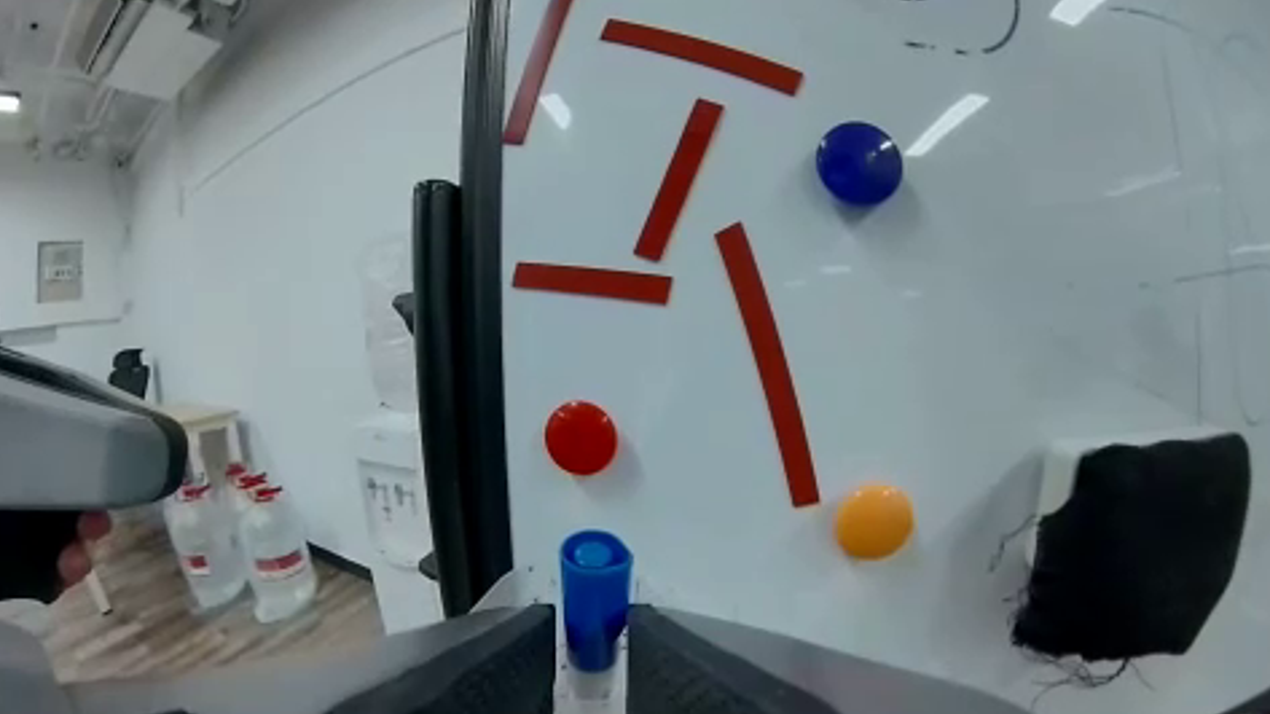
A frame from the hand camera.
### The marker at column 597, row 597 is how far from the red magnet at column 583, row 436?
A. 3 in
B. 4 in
A

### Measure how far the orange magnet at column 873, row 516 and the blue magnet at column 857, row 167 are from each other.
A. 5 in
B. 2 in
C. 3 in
A

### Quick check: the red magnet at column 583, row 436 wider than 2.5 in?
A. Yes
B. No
B

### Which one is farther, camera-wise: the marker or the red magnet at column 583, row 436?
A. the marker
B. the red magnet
B

